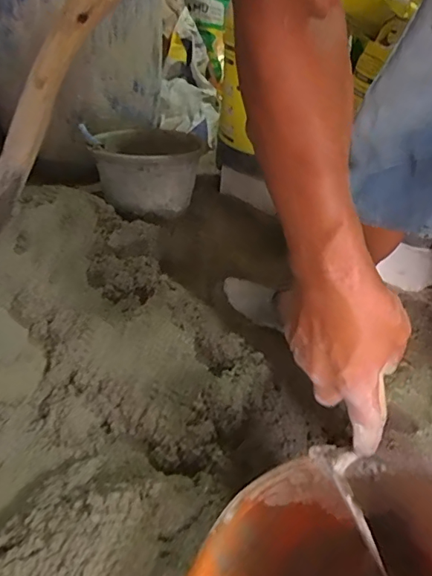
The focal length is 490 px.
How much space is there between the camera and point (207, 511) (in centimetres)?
58.1

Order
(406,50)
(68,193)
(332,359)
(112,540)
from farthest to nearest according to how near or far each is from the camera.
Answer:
(68,193)
(112,540)
(406,50)
(332,359)

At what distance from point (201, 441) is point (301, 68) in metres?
0.504

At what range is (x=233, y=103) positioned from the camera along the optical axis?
3.655 feet

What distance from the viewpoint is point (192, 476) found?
2.158 ft

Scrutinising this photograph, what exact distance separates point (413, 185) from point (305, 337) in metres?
0.312

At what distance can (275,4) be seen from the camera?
0.946 feet

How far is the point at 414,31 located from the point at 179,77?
3.987 ft

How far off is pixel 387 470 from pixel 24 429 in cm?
47.7

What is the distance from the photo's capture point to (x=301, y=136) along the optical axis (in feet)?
1.030

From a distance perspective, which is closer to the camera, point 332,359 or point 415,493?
point 332,359

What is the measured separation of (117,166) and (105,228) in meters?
0.149

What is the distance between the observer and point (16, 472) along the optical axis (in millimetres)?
660

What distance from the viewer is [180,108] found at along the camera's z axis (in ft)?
5.127

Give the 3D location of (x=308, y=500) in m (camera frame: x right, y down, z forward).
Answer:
(0.093, 0.206, 0.506)

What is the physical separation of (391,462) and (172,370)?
40.6 centimetres

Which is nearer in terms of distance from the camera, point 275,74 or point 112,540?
point 275,74

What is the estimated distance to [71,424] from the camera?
0.704 meters

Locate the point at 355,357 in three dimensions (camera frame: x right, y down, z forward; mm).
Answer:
(98, 46, 341)

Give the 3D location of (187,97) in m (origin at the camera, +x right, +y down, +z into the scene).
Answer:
(-0.093, -0.639, 1.559)

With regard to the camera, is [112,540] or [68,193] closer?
[112,540]

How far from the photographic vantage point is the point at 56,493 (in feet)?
2.012

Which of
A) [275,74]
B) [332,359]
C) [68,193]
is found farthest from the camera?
[68,193]
